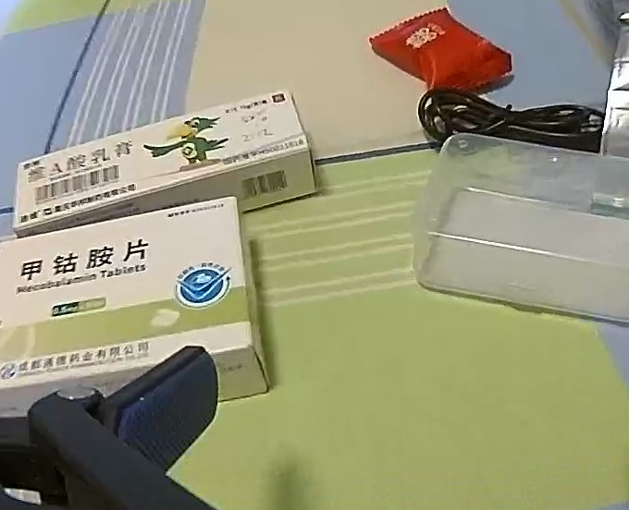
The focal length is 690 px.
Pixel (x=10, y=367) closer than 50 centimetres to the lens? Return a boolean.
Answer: True
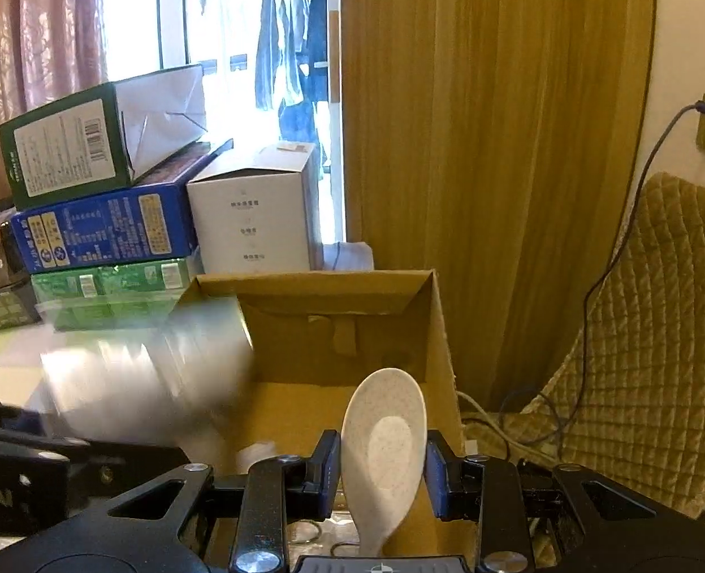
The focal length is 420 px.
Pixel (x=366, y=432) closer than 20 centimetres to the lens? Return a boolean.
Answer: True
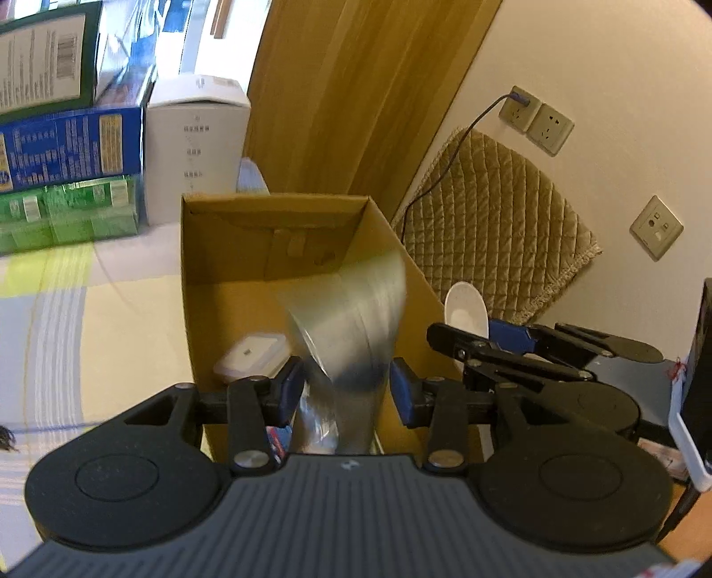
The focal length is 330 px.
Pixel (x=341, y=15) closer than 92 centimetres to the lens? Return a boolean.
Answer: True
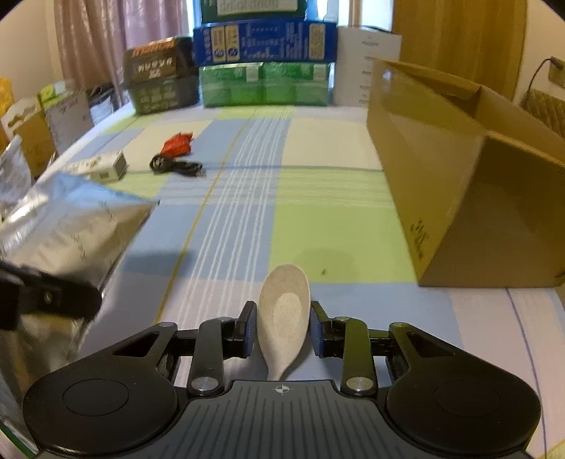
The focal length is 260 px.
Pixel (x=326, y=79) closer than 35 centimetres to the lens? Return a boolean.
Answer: False
